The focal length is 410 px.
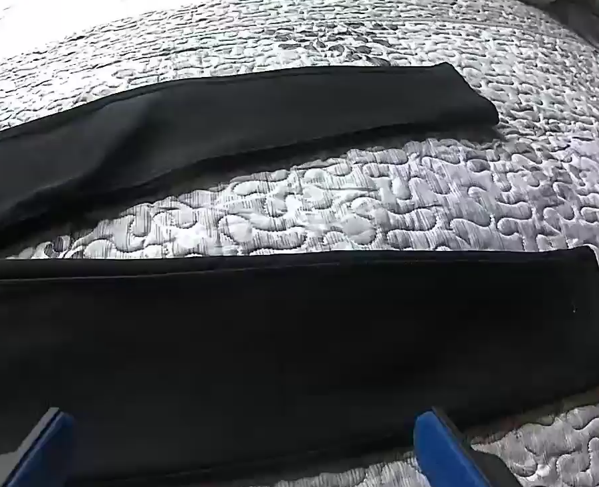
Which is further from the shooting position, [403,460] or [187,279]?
[187,279]

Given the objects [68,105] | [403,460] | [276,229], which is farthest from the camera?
[68,105]

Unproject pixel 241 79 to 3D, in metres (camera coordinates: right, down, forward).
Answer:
(-0.055, -0.169, 0.394)

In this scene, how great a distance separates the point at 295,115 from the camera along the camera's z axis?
1.207 ft

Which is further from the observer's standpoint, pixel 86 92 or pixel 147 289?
pixel 86 92

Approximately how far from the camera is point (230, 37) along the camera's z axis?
49.5cm

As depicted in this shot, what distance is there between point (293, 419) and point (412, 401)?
75mm

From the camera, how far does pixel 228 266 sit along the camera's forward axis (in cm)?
28.0

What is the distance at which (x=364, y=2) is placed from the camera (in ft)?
1.882

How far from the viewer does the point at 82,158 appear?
33.1 centimetres

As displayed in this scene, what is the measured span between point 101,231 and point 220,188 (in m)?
0.102

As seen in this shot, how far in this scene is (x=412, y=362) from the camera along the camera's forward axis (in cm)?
24.9

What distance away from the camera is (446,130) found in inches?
14.70

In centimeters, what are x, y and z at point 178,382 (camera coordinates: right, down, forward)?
(-7.5, 8.6, 23.8)

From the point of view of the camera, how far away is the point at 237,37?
49.5cm

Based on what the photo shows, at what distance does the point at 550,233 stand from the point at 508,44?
1.234 feet

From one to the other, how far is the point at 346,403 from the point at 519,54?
1.840ft

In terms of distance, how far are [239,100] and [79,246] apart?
20.0 centimetres

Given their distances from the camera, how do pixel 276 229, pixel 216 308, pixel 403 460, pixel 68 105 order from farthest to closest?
pixel 68 105
pixel 276 229
pixel 216 308
pixel 403 460

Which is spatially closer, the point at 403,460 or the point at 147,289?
the point at 403,460

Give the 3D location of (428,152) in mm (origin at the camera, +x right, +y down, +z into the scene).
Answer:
(117, -83, 353)

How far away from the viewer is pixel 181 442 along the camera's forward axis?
0.215 meters

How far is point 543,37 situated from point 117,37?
69.5cm
